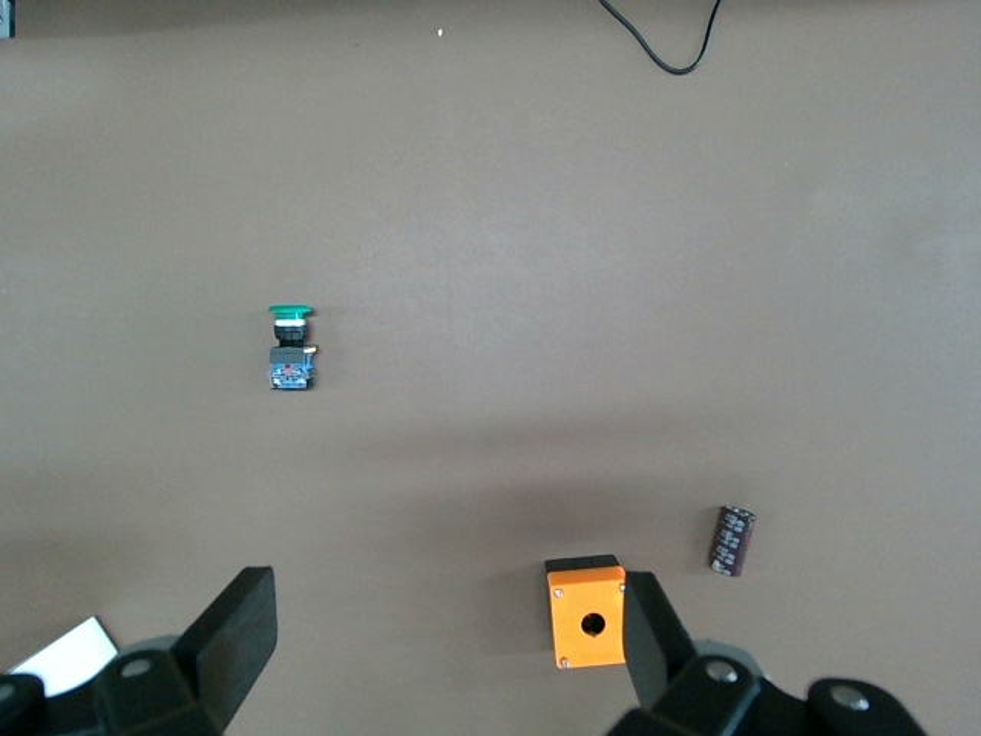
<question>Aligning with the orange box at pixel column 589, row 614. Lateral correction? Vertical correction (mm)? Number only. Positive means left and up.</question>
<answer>[-100, -204]</answer>
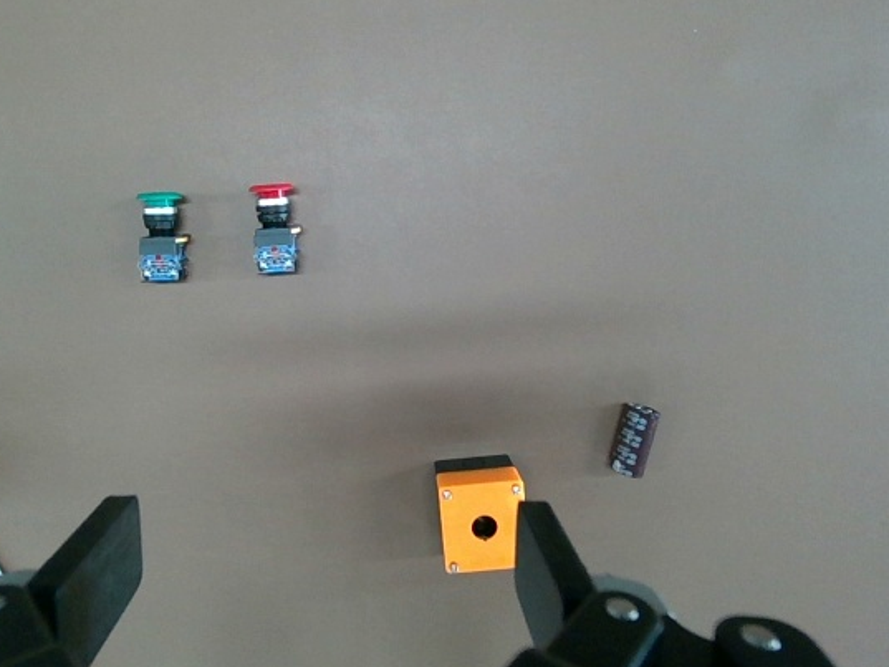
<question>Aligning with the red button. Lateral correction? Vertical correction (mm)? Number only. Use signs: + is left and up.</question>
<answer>[+72, +60]</answer>
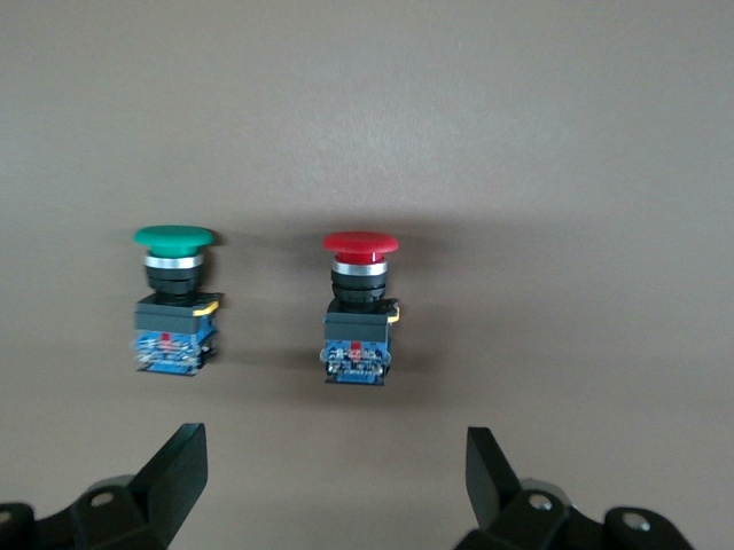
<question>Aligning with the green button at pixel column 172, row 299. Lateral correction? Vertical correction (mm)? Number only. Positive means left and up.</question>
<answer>[+94, +39]</answer>
